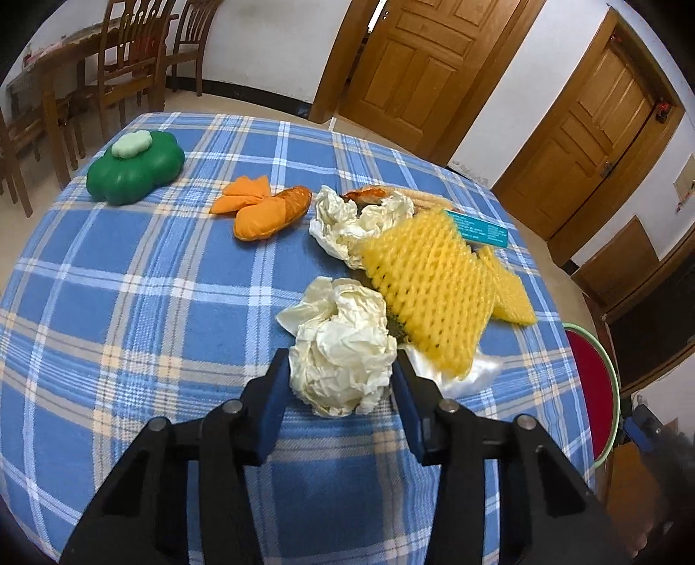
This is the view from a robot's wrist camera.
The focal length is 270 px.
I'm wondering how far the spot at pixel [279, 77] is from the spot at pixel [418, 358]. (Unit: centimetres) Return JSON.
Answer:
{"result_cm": 200.0}
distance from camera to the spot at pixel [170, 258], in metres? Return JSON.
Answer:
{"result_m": 0.143}
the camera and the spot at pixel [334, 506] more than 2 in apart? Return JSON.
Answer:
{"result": true}
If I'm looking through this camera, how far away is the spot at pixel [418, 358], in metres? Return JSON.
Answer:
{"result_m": 0.126}
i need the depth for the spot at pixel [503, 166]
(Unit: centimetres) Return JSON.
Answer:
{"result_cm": 140.0}
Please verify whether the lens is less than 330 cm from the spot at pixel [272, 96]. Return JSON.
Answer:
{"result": true}
